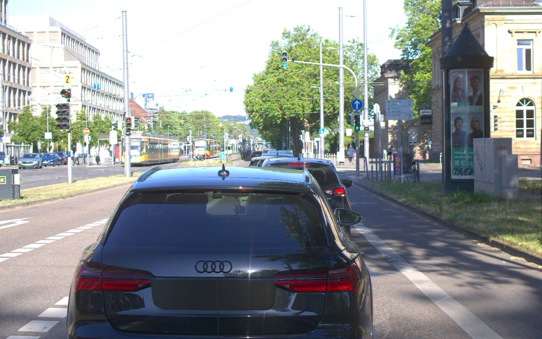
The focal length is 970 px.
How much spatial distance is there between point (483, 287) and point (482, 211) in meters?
11.2

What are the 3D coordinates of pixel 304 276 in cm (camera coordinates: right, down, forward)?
(19, 59, 519)

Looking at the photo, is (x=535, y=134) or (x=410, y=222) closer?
(x=410, y=222)

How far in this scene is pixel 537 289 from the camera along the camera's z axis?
11.2 meters

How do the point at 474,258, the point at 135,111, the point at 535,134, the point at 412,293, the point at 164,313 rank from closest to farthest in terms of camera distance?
the point at 164,313 → the point at 412,293 → the point at 474,258 → the point at 135,111 → the point at 535,134

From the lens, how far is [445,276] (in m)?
12.2

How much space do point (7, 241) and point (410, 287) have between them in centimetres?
776

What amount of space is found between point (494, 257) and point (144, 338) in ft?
34.1

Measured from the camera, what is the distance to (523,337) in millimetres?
8216

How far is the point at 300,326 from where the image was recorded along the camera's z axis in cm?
526

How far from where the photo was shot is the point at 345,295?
537 centimetres

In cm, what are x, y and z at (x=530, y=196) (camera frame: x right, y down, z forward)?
(719, 84, 2662)

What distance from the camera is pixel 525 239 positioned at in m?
15.9

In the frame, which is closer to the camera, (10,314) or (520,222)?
(10,314)

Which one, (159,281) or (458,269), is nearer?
(159,281)

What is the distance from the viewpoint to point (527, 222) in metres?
18.6

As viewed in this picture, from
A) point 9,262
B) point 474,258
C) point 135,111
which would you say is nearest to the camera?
point 9,262

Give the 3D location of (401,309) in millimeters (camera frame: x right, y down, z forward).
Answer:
(1330, 1427, 9699)

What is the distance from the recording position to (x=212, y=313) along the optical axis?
5225 millimetres

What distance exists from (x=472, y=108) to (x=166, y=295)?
85.5 ft

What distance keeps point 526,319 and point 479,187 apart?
2124 centimetres

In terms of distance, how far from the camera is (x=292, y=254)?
520cm

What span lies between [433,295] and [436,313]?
1277 mm
